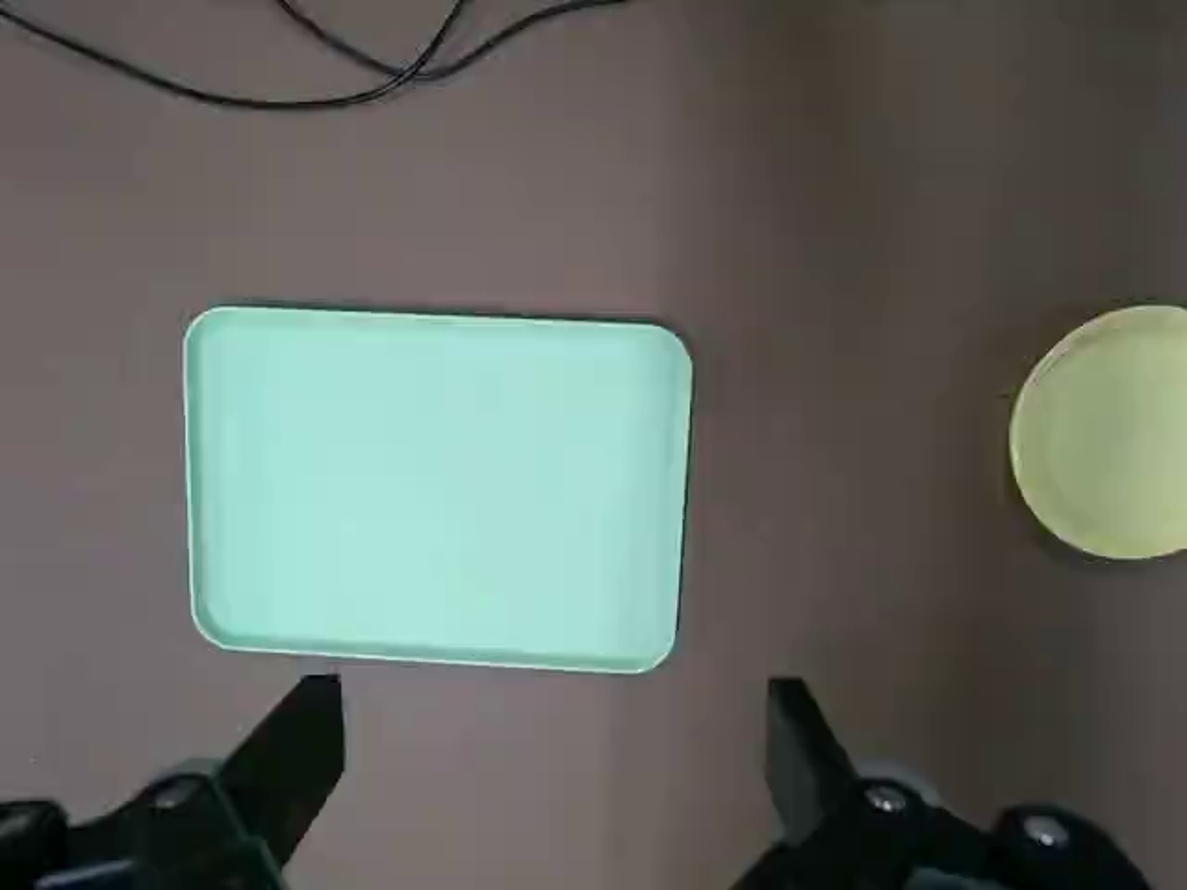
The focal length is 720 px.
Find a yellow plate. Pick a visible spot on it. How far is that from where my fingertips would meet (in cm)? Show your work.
Where the fingertips would meet: pixel (558, 688), depth ≈ 15.6 cm
Yellow plate: pixel (1098, 427), depth ≈ 53.3 cm
Forward = object depth - fingertip depth = 53.3 - 15.6 = 37.7 cm
Right of the fingertips ≈ 38.4 cm
Down from the fingertips ≈ -7.1 cm
Total distance = sqrt(forward^2 + right^2 + down^2) = sqrt(37.7^2 + 38.4^2 + (-7.1)^2) = 54.3 cm
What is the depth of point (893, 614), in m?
0.560
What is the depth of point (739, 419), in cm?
54.6
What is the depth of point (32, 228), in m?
0.544
